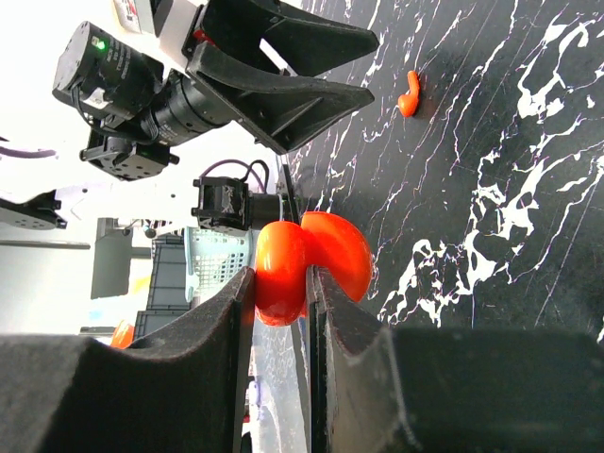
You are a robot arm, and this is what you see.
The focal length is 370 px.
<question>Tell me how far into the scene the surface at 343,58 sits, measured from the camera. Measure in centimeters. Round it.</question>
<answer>Maybe 30 cm.</answer>
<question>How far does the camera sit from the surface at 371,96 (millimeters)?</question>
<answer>Depth: 258 mm.</answer>
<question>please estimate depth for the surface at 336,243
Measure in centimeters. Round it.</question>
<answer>Looks like 15 cm.</answer>
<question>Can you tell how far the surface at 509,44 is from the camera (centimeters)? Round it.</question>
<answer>It's about 18 cm away.</answer>
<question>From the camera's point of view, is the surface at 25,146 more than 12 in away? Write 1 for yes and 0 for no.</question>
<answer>1</answer>
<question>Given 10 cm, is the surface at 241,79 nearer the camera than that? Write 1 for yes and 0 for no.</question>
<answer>0</answer>
